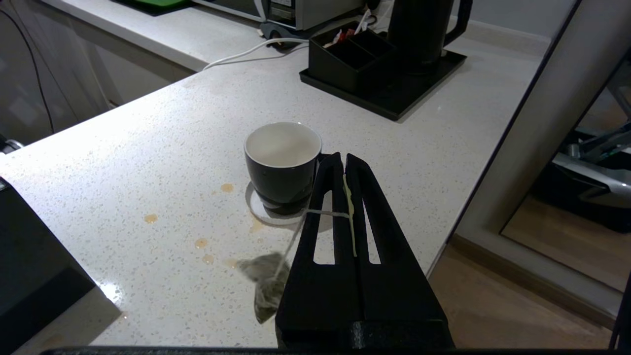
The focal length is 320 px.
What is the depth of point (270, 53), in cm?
78.1
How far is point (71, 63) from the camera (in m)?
1.392
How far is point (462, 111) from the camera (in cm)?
63.0
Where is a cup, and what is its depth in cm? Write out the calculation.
Location: (283, 144)
Opposite edges: (268, 209), (288, 122)
Size in pixels = √((288 - 268)² + (209 - 122)²) = 89 px
Physical size ≈ 11.4 cm
Depth = focal length · physical size / size in pixels = 320 · 11.4 / 89 = 41.0 cm
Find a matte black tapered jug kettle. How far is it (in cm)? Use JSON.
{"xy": [419, 36], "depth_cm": 66.9}
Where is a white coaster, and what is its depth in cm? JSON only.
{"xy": [272, 218], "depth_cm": 42.1}
